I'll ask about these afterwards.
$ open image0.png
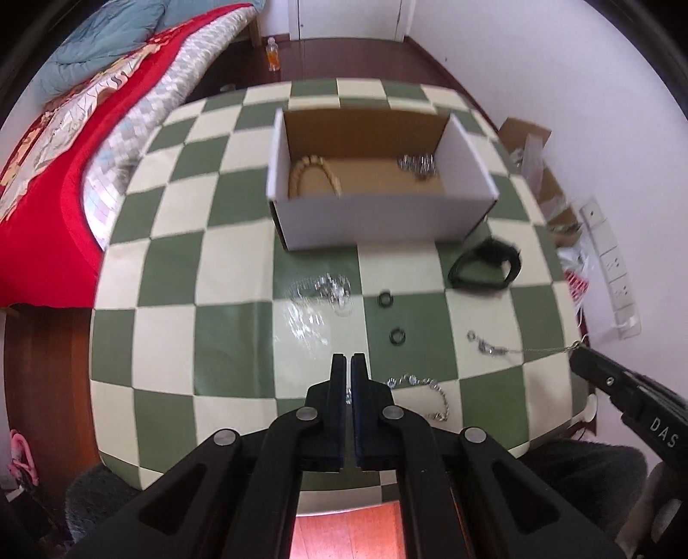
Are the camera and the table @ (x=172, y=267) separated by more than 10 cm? Yes.
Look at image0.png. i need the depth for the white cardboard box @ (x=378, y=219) ~20.2 cm.
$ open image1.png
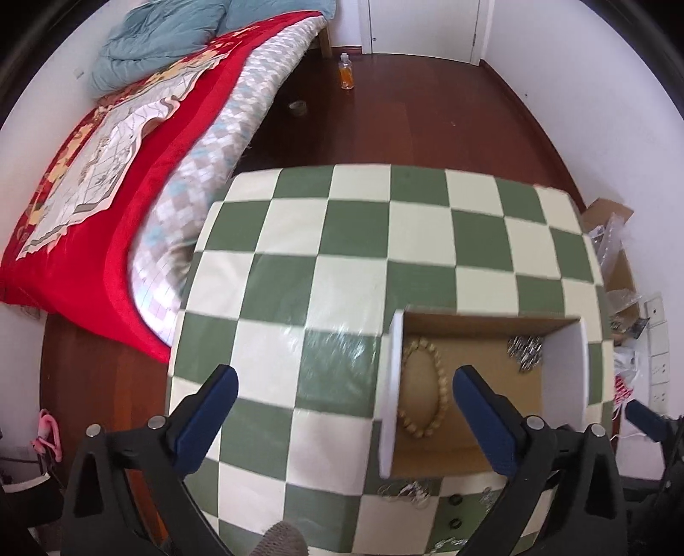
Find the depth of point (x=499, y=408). ~7.1 cm.
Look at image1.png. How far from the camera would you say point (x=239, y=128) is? ~42.4 cm.
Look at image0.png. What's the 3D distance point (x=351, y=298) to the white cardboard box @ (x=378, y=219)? ~6.9 cm.
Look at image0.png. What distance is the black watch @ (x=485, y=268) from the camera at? ~23.9 cm.
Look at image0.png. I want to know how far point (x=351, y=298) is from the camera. ~22.1 cm.
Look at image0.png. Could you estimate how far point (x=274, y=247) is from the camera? ~23.2 cm.
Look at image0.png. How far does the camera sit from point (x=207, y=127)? ~29.2 cm.
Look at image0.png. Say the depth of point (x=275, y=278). ~22.3 cm.
